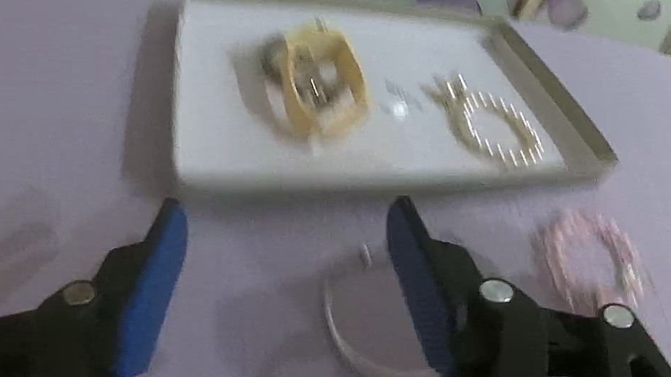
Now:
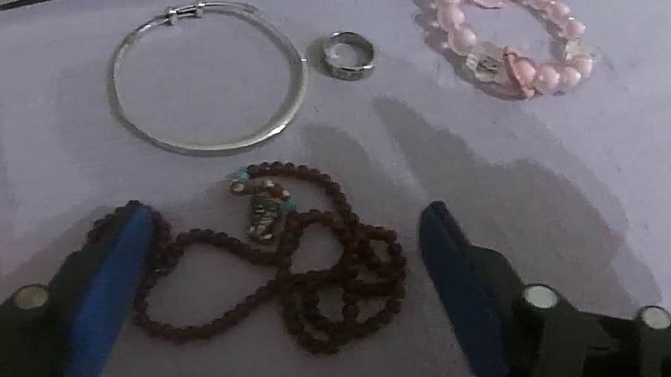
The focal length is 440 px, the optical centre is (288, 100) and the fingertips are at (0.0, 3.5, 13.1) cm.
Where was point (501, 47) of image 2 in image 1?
[586, 282]
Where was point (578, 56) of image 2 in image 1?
[633, 281]
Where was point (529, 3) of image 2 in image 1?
[605, 238]
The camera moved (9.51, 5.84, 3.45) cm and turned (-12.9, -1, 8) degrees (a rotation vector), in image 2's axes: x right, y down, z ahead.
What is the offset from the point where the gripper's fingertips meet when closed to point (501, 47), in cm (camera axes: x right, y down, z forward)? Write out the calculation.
Match in image 1: (586, 282)
Lens distortion: too large to triangulate
Depth ≈ 17.5 cm
Right of the camera ≈ 9.3 cm
Down from the camera ≈ -2.3 cm
Offset = (right, down, depth) − fingertips = (9.3, -2.3, 17.5) − (0.0, 3.5, 13.1) = (9.3, -5.8, 4.4) cm
Would the fingertips close on that exact spot? no
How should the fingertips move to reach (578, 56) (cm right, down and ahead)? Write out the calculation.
Match in image 1: (633, 281)
Lens distortion: too large to triangulate
Depth ≈ 17.1 cm
Right of the camera ≈ 13.4 cm
Down from the camera ≈ -2.0 cm
Offset = (right, down, depth) − fingertips = (13.4, -2.0, 17.1) − (0.0, 3.5, 13.1) = (13.4, -5.5, 4.0) cm
Would the fingertips close on that exact spot? no
